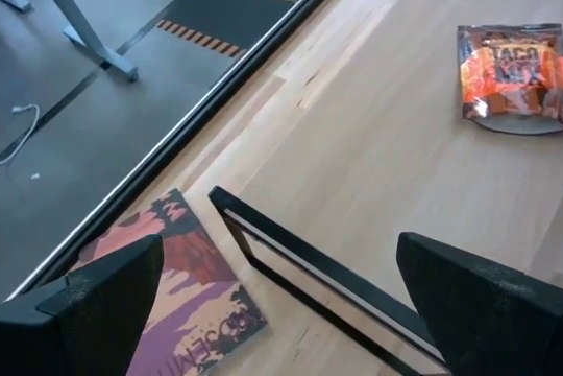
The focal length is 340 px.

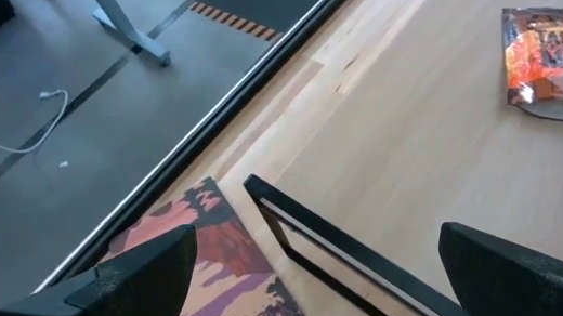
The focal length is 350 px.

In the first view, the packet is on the right.
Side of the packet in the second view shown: right.
